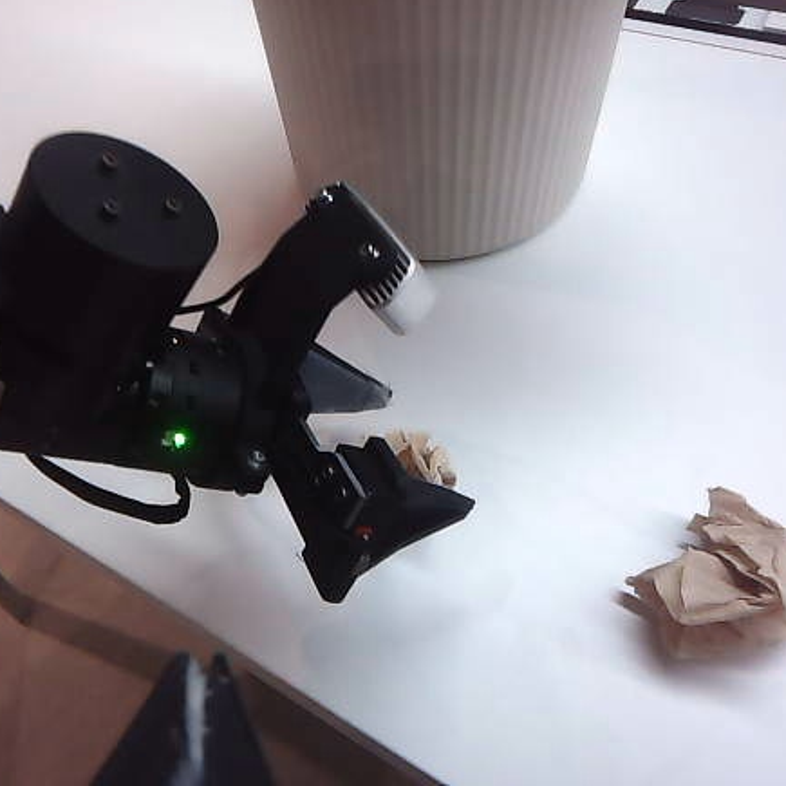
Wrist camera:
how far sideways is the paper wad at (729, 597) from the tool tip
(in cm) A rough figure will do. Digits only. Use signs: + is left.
-19
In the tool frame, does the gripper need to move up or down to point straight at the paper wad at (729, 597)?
down
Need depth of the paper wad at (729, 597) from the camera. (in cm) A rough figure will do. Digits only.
33
